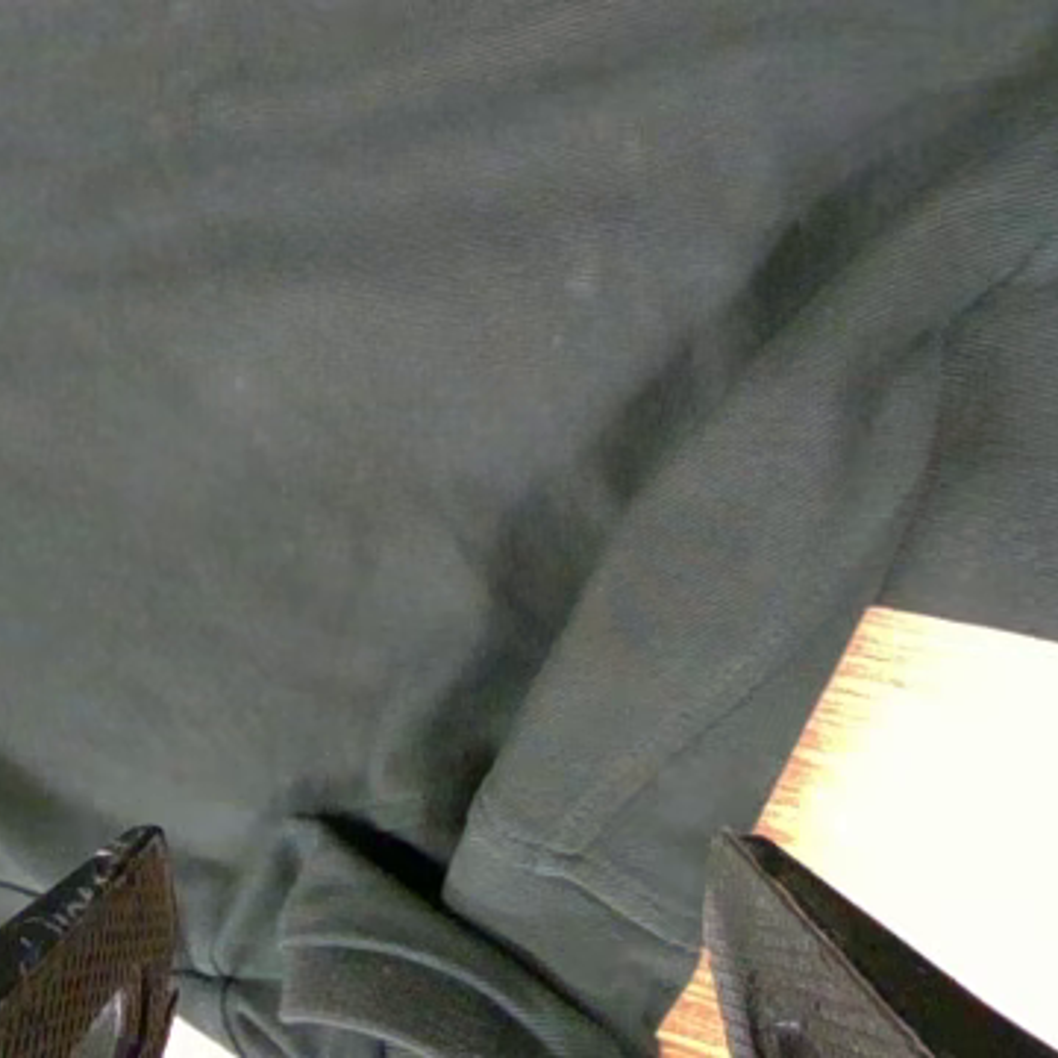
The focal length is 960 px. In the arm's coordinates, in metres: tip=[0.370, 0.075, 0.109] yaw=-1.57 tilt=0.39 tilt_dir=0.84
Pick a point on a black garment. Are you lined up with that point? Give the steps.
Black garment: at (271, 415)
Where the gripper would land: (619, 608)
Gap right in the picture ≈ -0.086 m
Gap up in the picture ≈ 0.038 m
Picture right, in the arm's axes = (cos(yaw), sin(yaw)) = (cos(-1.57), sin(-1.57)) = (0.001, -1.000)
Picture up, in the arm's axes = (-sin(yaw), cos(yaw)) = (1.000, 0.001)
Move = gap right × picture right + gap up × picture up = -0.086 × (0.001, -1.000) + 0.038 × (1.000, 0.001) = (0.038, 0.086) m
New position = tip + move = (0.370, 0.075) + (0.038, 0.086) = (0.408, 0.161) m
Length of the move = √(0.038² + 0.086²) = 0.094 m
Lined up (within 0.02 m)? 0.094 ≥ 0.02, so no
